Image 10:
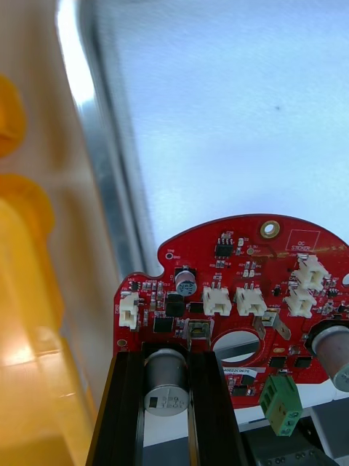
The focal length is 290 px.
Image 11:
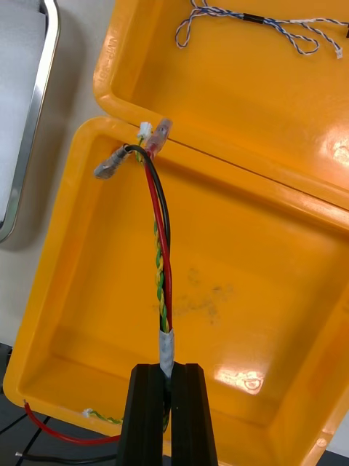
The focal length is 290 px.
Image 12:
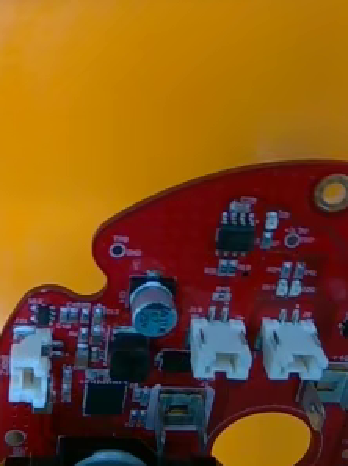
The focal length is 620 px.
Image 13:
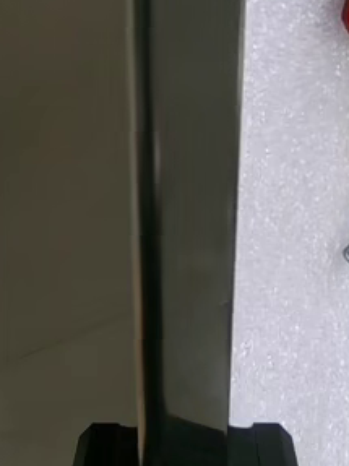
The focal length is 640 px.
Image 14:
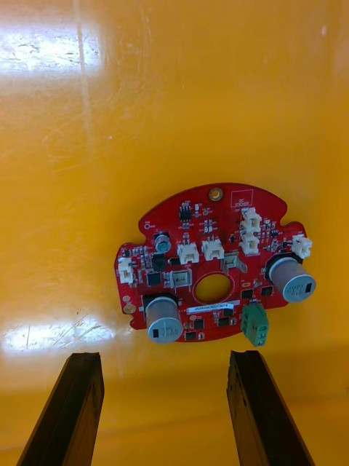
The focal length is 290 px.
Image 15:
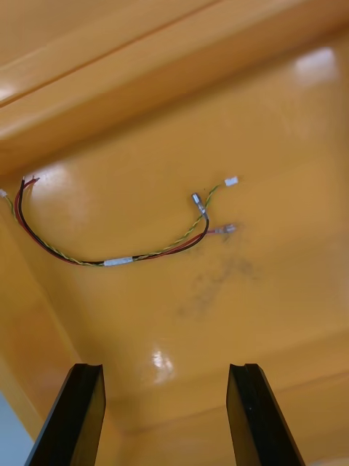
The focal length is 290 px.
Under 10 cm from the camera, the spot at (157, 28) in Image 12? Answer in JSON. {"estimate": false}
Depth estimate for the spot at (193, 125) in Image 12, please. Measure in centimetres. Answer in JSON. {"estimate_cm": 20.0}
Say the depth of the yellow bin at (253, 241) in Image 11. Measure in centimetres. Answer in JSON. {"estimate_cm": 31.8}
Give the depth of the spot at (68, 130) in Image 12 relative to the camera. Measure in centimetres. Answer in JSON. {"estimate_cm": 19.3}
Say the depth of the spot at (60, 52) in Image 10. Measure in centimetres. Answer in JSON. {"estimate_cm": 16.4}
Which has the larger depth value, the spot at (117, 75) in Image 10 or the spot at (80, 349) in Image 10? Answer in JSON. {"estimate": "spot at (80, 349) in Image 10"}
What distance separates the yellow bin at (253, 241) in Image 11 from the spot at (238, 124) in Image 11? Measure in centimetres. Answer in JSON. {"estimate_cm": 12.5}
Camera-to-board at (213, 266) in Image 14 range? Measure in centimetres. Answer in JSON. {"estimate_cm": 13.5}
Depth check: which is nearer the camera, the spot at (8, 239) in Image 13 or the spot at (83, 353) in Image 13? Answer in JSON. {"estimate": "spot at (8, 239) in Image 13"}
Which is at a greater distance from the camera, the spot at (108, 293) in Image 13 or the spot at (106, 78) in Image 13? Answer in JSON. {"estimate": "spot at (108, 293) in Image 13"}
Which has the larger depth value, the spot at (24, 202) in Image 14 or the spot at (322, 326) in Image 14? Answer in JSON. {"estimate": "spot at (322, 326) in Image 14"}
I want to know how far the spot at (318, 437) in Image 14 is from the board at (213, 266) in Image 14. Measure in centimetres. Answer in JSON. {"estimate_cm": 13.6}
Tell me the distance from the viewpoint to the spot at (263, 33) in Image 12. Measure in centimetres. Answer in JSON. {"estimate_cm": 19.1}
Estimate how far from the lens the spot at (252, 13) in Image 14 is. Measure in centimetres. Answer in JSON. {"estimate_cm": 11.1}
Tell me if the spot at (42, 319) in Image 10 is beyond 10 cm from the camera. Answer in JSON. {"estimate": true}
